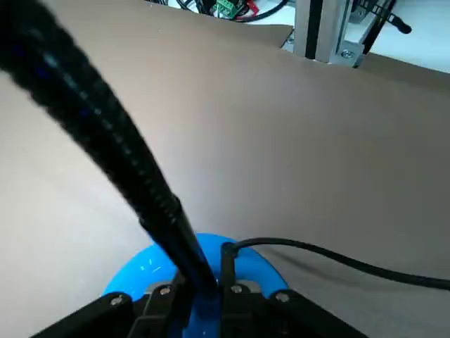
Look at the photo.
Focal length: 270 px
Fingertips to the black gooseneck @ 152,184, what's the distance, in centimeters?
11.0 cm
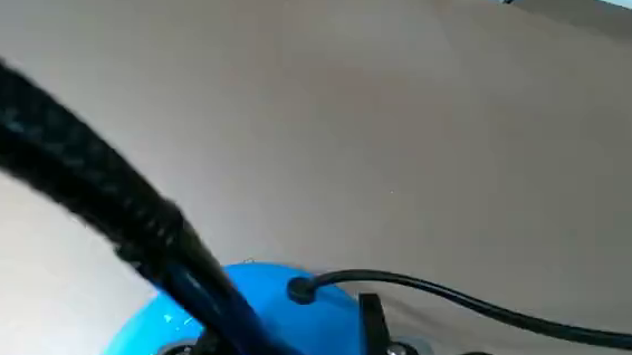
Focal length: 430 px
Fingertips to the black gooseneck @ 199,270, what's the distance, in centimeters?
8.8 cm
